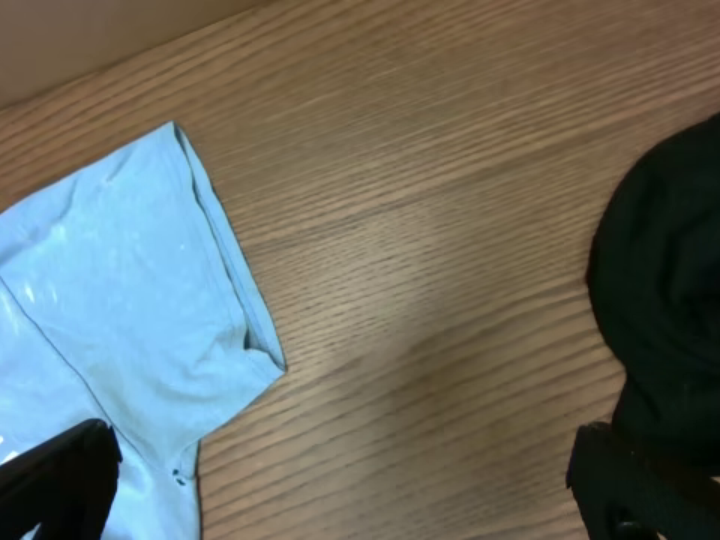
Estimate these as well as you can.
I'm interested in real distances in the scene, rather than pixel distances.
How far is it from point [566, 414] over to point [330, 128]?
~235 mm
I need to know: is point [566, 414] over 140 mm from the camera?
yes
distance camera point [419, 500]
~298 mm
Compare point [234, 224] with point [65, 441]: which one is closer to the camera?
point [65, 441]
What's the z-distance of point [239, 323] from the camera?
~316 mm
